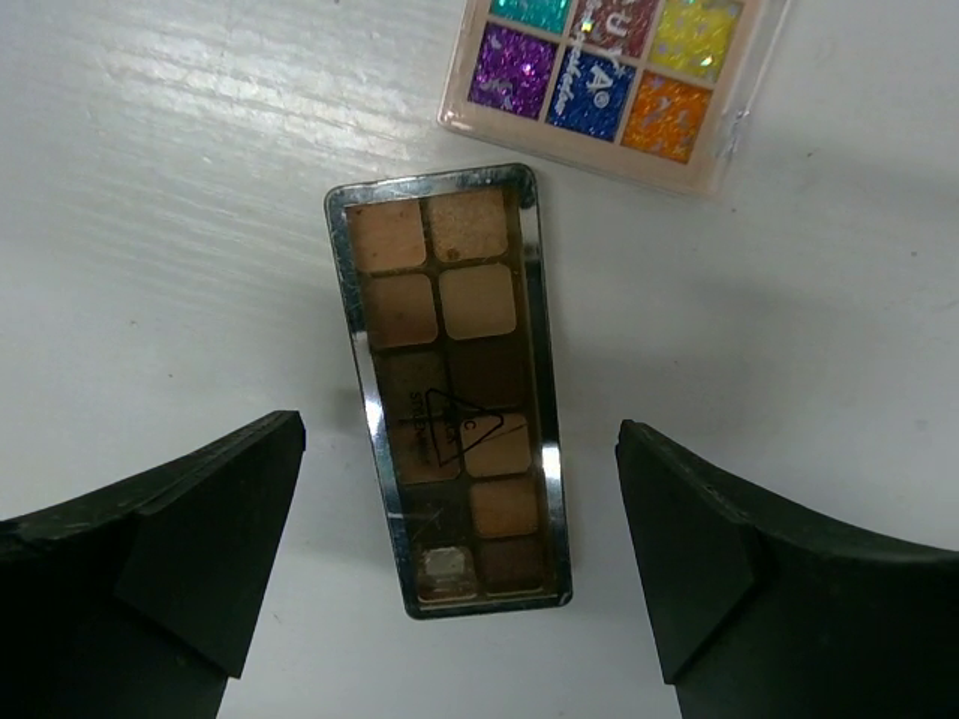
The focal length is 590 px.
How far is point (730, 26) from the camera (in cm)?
13.5
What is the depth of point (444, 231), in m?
0.149
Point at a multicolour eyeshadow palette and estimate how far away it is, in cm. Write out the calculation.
Position in the image: (627, 89)
Edge pixels: (463, 28), (751, 100)
Size in pixels = sqrt((751 - 463)**2 + (100 - 28)**2) = 297 px
True size ~ 7.2 cm
Depth = focal length * true size / size in pixels = 590 * 7.2 / 297 = 14.3 cm
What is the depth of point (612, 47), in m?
0.136
